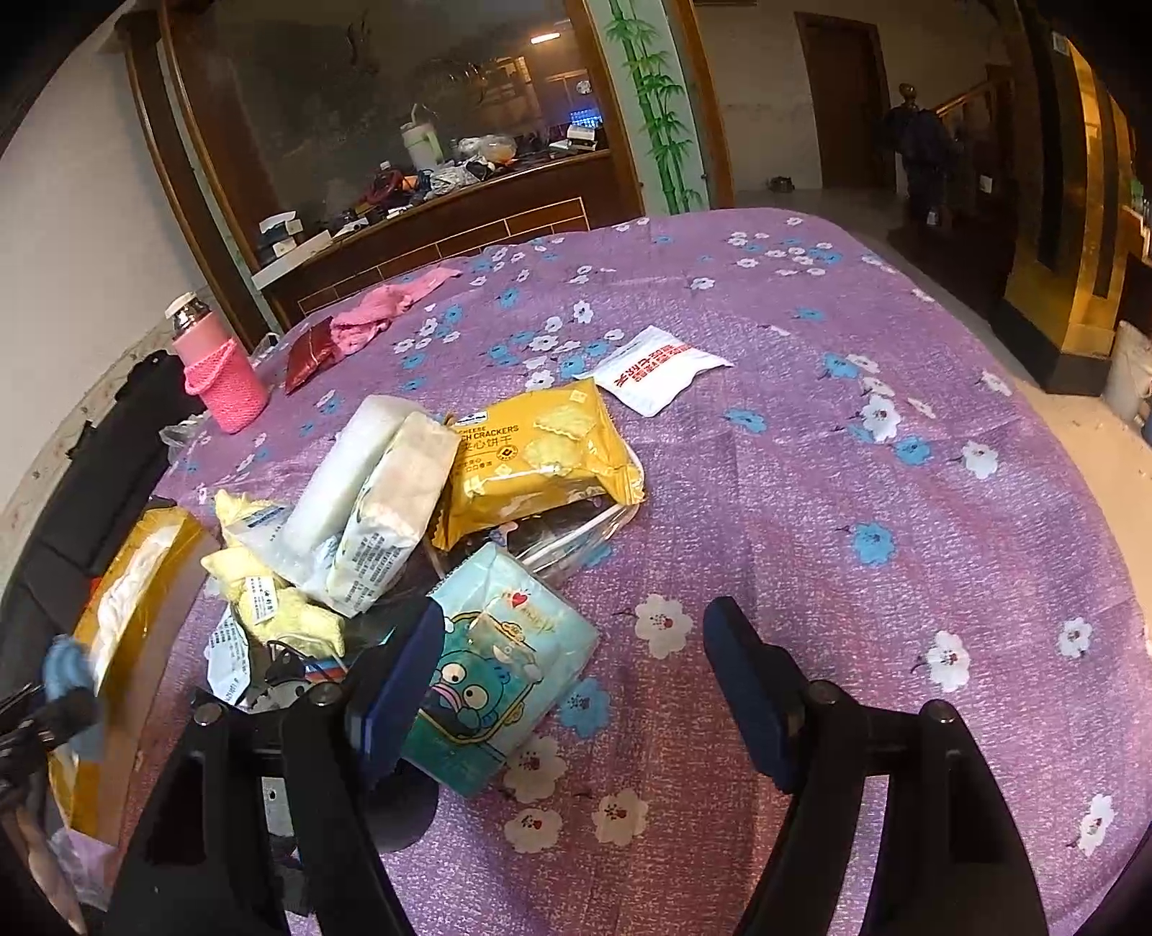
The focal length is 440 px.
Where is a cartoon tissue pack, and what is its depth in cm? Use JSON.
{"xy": [497, 662], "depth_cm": 13.4}
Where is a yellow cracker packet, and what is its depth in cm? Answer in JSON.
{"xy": [533, 453], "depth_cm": 16.4}
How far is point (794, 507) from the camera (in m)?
0.173
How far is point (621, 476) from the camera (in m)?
0.166
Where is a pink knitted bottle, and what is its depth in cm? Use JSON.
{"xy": [215, 381], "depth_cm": 37.4}
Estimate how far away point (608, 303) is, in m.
0.358
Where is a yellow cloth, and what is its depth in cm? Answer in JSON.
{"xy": [273, 597], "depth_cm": 15.8}
